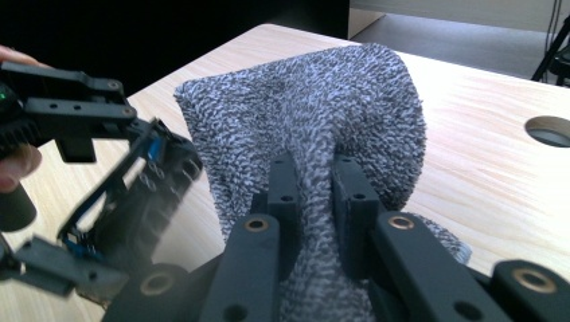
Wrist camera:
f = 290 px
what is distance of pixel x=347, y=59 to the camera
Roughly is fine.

0.11 metres

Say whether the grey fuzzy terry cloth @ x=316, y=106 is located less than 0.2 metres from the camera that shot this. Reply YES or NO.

YES

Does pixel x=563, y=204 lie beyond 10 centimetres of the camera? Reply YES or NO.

YES

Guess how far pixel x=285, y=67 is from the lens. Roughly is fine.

0.12 metres

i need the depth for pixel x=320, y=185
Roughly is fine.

0.09 metres

